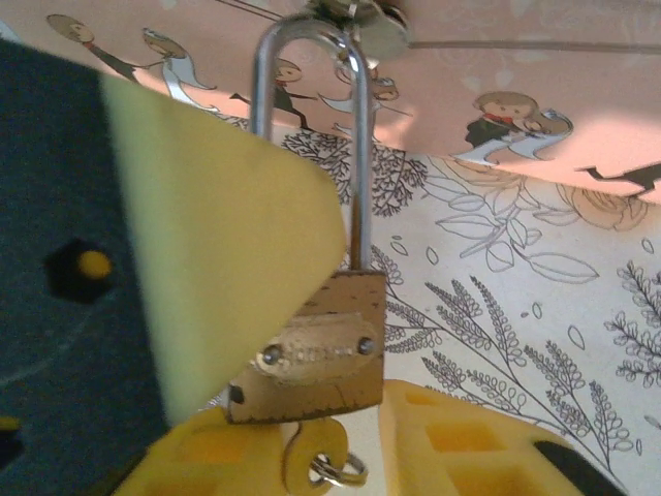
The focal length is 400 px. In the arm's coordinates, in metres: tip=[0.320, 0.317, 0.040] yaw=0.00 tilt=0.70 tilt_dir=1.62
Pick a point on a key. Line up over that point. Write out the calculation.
Key: at (316, 460)
Where the gripper would land: (338, 401)
Error right in the picture ≈ -0.005 m
Error up in the picture ≈ -0.012 m
Picture right, in the arm's axes = (cos(yaw), sin(yaw)) = (cos(0.00), sin(0.00)) = (1.000, 0.000)
Picture up, in the arm's axes = (-sin(yaw), cos(yaw)) = (0.000, 1.000)
Move = error right · picture right + error up · picture up = -0.005 · (1.000, 0.000) + (-0.012) · (0.000, 1.000) = (-0.005, -0.012) m
Target = tip + move = (0.320, 0.317) + (-0.005, -0.012) = (0.315, 0.305) m
Length of the move = √((-0.005)² + (-0.012)²) = 0.013 m
Lined up before the move (within 0.02 m)? 0.013 < 0.02, so yes
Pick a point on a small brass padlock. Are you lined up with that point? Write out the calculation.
Small brass padlock: at (322, 351)
Where the gripper would land: (338, 401)
Error right in the picture ≈ -0.001 m
Error up in the picture ≈ 0.011 m
Picture right, in the arm's axes = (cos(yaw), sin(yaw)) = (cos(0.00), sin(0.00)) = (1.000, 0.000)
Picture up, in the arm's axes = (-sin(yaw), cos(yaw)) = (0.000, 1.000)
Move = error right · picture right + error up · picture up = -0.001 · (1.000, 0.000) + 0.011 · (0.000, 1.000) = (-0.001, 0.011) m
Target = tip + move = (0.320, 0.317) + (-0.001, 0.011) = (0.319, 0.328) m
Length of the move = √((-0.001)² + 0.011²) = 0.011 m
Lined up (within 0.02 m)? 0.011 < 0.02, so yes
